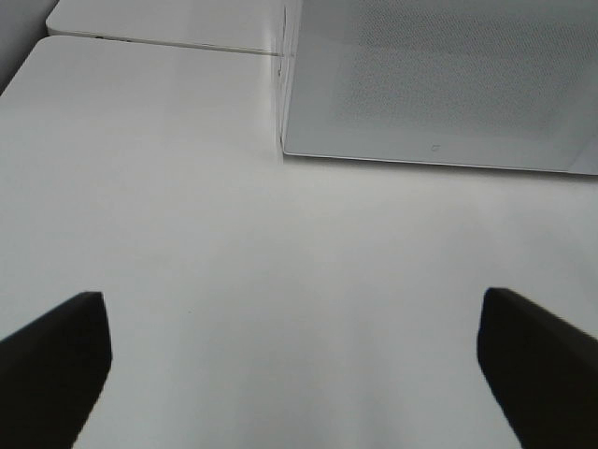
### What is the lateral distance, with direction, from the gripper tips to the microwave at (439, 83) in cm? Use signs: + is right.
14.5

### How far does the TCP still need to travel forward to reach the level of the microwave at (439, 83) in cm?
36.3

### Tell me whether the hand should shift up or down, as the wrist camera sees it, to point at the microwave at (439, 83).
up

